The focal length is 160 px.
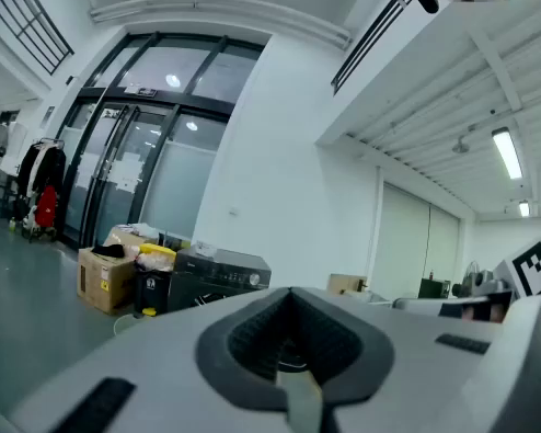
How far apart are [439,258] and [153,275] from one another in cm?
508.4

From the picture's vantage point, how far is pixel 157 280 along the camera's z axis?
4.427ft

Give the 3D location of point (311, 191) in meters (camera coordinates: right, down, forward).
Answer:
(0.518, -0.320, 2.027)

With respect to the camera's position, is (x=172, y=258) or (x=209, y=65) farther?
(x=209, y=65)

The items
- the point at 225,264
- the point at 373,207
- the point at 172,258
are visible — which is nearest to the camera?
the point at 225,264

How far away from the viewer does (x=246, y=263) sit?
1.091m

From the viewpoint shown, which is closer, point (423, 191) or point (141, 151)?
point (141, 151)

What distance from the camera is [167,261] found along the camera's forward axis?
1432mm

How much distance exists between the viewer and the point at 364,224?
7.051ft

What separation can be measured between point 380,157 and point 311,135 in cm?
121.2

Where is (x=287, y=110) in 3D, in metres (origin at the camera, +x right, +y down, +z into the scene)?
(0.213, -1.498, 2.057)

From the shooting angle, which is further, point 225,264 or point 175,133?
point 175,133

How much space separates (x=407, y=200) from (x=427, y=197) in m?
0.650

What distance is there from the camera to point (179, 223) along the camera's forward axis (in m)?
2.084

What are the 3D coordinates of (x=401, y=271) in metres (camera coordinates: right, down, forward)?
(2.310, 1.025, 2.365)

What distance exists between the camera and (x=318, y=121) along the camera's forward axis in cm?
212.0

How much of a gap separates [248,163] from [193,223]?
1.054 m

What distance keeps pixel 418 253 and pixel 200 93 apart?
4.964 m

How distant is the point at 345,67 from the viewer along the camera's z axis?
1.866 metres

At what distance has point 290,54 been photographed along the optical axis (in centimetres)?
218.3

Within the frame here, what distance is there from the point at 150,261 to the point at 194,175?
1.261 m

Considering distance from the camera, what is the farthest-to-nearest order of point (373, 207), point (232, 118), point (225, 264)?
point (373, 207), point (232, 118), point (225, 264)

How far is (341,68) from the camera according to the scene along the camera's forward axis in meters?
1.947
